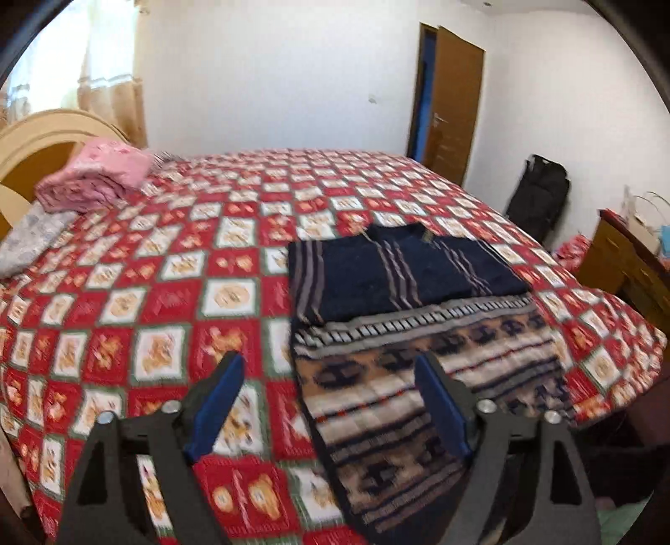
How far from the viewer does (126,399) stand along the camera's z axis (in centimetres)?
21.8

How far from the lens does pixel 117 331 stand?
0.908 ft

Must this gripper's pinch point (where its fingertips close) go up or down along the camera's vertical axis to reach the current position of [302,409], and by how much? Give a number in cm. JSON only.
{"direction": "down", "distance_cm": 9.4}

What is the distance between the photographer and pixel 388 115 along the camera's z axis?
2.07 metres

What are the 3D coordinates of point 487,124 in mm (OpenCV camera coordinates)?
(1821, -1832, 2065)

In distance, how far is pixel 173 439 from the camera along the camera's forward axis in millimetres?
56

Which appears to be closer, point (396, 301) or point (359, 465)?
point (359, 465)

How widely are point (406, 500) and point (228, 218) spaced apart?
0.62 meters

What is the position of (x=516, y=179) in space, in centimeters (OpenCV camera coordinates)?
(190.5, -106.8, 189.7)

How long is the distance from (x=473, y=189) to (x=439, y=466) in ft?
10.52

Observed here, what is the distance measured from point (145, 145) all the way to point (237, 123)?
798mm

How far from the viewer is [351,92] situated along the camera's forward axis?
6.135ft

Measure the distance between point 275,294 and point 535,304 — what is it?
48.6 centimetres

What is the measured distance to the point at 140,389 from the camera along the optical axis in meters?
0.23

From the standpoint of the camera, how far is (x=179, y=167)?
3.441 ft

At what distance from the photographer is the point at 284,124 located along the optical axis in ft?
6.28

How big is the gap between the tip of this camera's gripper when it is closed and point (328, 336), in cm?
17.4

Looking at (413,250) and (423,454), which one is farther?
(413,250)

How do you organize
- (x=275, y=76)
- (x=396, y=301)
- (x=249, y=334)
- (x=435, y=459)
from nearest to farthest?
1. (x=435, y=459)
2. (x=249, y=334)
3. (x=396, y=301)
4. (x=275, y=76)

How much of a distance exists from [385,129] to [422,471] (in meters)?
2.67

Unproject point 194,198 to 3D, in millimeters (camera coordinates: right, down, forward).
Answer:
(-398, -262, 667)

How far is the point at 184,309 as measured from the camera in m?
0.33

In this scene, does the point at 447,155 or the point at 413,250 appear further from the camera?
the point at 447,155

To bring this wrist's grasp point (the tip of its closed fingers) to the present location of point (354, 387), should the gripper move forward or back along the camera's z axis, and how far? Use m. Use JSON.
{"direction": "forward", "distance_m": 0.130}

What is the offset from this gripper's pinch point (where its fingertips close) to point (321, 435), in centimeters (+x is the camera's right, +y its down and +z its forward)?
(-0.5, 11.3, 9.3)

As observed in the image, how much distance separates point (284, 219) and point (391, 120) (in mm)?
2259

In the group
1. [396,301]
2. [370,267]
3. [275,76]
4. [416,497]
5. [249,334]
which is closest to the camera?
[416,497]
